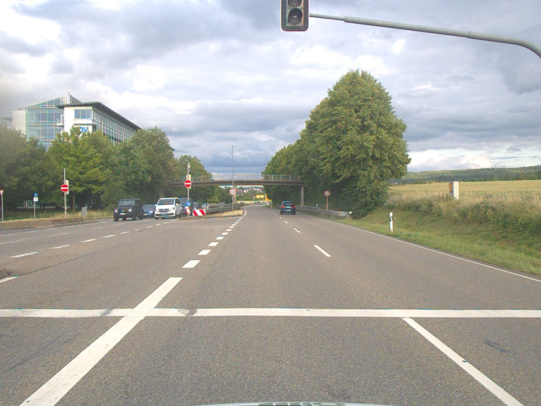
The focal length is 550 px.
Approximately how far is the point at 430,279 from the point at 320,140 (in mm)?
40214

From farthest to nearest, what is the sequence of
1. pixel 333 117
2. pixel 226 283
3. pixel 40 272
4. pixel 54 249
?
pixel 333 117
pixel 54 249
pixel 40 272
pixel 226 283

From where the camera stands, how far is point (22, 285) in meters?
10.0

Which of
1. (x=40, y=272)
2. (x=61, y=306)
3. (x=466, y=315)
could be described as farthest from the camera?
(x=40, y=272)

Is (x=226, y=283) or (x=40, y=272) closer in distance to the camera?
(x=226, y=283)

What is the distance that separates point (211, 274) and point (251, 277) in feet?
3.51

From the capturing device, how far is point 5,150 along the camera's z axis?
58.4 meters

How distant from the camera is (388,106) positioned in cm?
5465

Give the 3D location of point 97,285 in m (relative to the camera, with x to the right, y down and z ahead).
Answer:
(-3.15, 1.42, 9.99)

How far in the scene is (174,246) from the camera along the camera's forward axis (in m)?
18.6

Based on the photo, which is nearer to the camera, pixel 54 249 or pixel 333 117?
pixel 54 249

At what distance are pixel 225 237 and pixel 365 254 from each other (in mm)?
8406

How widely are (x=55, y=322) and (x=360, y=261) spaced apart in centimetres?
870

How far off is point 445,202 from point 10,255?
24.7 metres

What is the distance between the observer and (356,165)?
1959 inches

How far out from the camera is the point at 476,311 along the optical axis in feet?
25.2

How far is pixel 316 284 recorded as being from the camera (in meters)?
10.1

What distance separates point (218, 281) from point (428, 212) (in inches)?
1048

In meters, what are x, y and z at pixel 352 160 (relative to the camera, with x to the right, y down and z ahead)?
(7.81, -3.84, 51.71)

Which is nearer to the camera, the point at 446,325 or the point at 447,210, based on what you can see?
the point at 446,325

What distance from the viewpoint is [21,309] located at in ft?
25.4

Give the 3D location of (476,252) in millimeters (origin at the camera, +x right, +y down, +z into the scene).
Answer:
(6296, 1434, 16678)

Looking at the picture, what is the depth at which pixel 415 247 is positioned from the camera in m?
18.5
